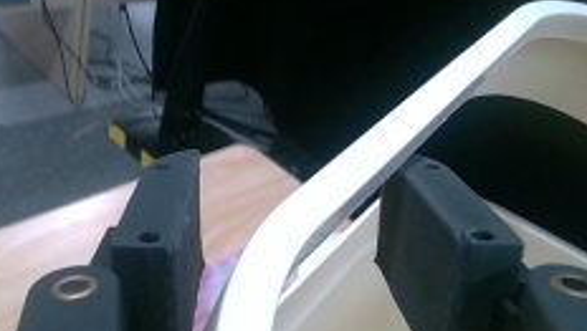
d(the surface at <327, 195>, the surface at <196, 109>):
1.56 m.
the surface at <67, 64> range from camera:
1.62 m.
nearer item, the surface at <196, 109> vs the surface at <327, 195>:
The surface at <327, 195>.
Distance (the surface at <411, 72>, the surface at <188, 56>):
0.59 m.
z offset the surface at <188, 56> from the surface at <557, 200>:
0.33 m.
